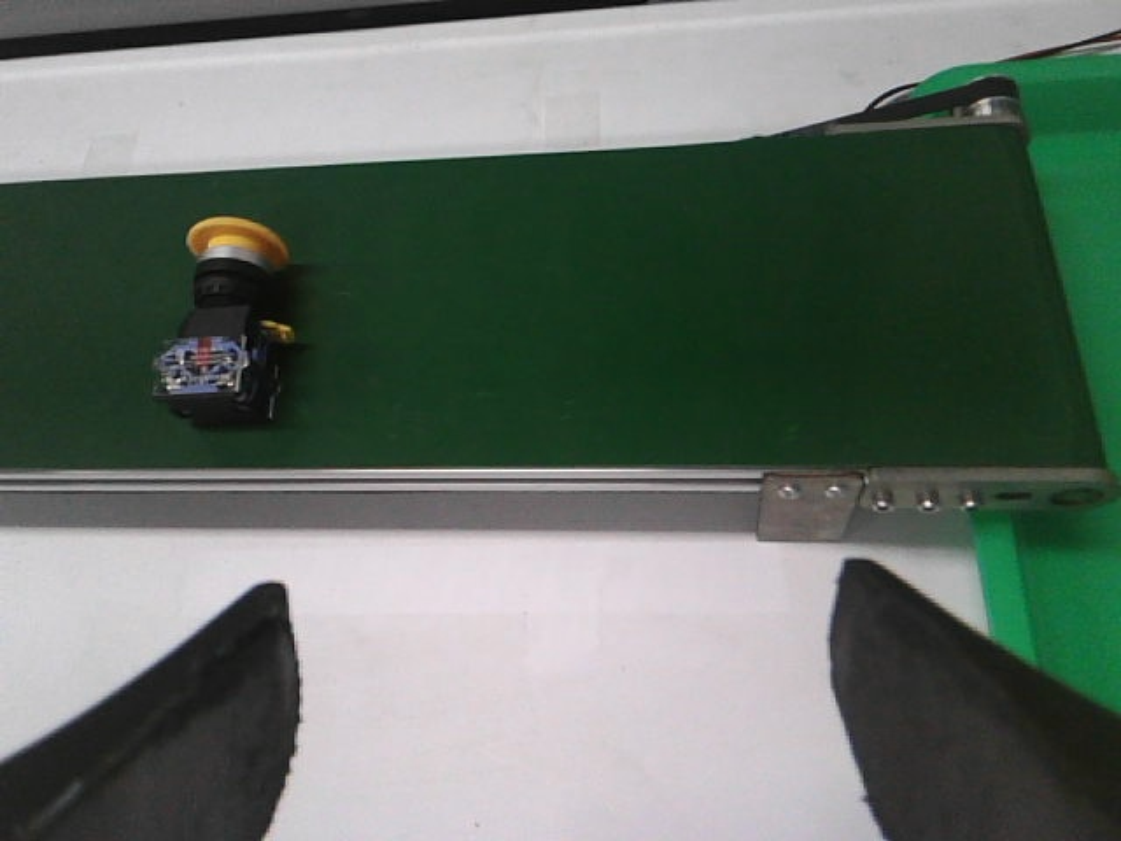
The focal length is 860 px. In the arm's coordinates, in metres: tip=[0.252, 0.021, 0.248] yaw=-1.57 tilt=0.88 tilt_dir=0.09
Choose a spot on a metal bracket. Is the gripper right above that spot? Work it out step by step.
Metal bracket: pixel (803, 507)
Going straight down, the gripper lands at: (645, 800)
Gap right in the picture ≈ 0.065 m
Gap up in the picture ≈ 0.091 m
Picture right, in the arm's axes = (cos(yaw), sin(yaw)) = (cos(-1.57), sin(-1.57)) = (0.001, -1.000)
Picture up, in the arm's axes = (-sin(yaw), cos(yaw)) = (1.000, 0.001)
Move = gap right × picture right + gap up × picture up = 0.065 × (0.001, -1.000) + 0.091 × (1.000, 0.001) = (0.091, -0.065) m
New position = tip + move = (0.252, 0.021) + (0.091, -0.065) = (0.343, -0.044) m
Distance to move = √(0.091² + (-0.065)²) = 0.112 m
Lined up (within 0.02 m)? 0.112 ≥ 0.02, so no
